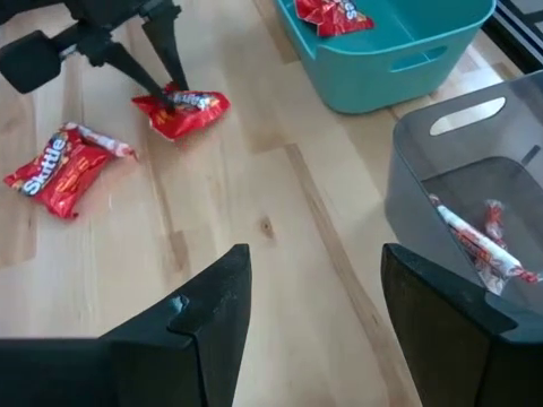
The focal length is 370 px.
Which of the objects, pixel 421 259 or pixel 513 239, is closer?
pixel 421 259

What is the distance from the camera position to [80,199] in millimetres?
306

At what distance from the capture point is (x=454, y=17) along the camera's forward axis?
0.308m

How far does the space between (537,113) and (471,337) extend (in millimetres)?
250

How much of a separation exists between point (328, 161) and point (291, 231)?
70 mm

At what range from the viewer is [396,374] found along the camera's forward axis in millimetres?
223

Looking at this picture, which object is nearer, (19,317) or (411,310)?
(411,310)

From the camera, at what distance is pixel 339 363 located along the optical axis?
0.229 meters

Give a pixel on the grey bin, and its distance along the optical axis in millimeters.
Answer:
(519,226), 258 millimeters

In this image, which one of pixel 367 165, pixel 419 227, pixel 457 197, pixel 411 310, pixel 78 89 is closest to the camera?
pixel 411 310

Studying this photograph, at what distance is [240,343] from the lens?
8.9 cm

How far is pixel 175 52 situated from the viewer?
317mm

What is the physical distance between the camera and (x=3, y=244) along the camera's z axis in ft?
0.960

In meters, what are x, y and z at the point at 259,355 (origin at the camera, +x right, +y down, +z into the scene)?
(-0.007, 0.097, 0.236)

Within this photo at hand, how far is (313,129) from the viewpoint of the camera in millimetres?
321

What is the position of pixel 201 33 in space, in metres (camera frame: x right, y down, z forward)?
(-0.074, -0.182, 0.397)

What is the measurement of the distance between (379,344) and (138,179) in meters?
0.224

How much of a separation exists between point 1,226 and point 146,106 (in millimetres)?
150
